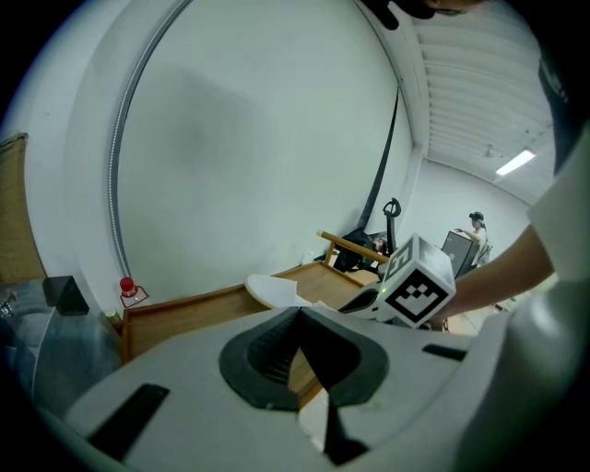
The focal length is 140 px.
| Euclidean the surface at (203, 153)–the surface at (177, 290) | 441 mm |
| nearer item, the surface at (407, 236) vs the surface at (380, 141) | the surface at (380, 141) |
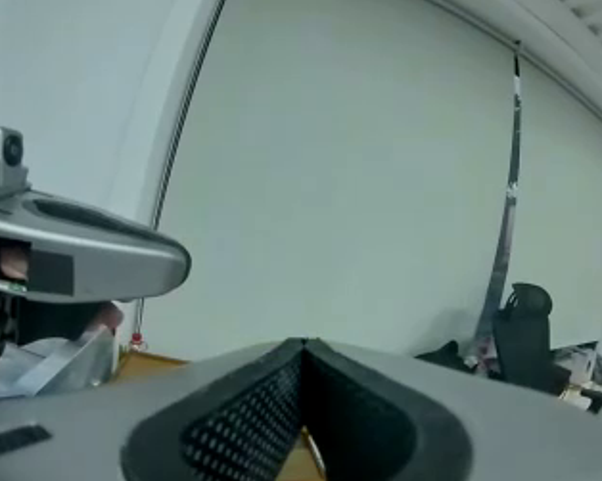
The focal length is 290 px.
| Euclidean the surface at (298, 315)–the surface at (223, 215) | 530 mm |
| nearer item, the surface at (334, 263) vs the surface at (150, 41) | the surface at (150, 41) |
